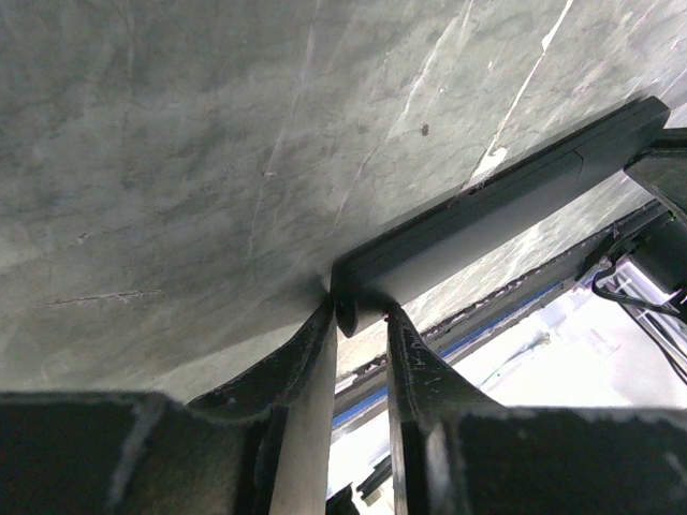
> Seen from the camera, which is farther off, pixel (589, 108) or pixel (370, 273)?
Pixel (589, 108).
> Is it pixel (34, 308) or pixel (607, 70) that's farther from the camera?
Pixel (607, 70).
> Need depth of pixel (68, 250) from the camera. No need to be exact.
8 cm.
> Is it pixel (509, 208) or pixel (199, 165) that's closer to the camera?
Pixel (199, 165).
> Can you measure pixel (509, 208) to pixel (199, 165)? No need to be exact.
11 cm.
